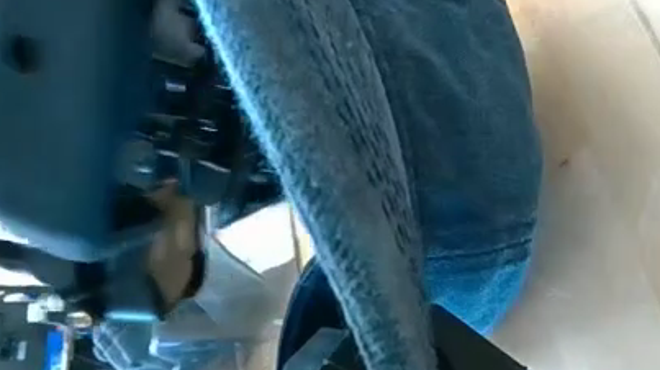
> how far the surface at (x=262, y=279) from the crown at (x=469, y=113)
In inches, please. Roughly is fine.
13 in
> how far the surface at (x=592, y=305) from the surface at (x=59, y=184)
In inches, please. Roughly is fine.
6 in
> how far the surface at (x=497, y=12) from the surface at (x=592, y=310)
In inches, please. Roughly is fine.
4 in
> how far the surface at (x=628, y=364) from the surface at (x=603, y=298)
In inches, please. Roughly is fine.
1 in
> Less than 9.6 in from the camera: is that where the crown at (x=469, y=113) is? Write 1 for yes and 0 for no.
1
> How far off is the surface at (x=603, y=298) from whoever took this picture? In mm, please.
169 mm
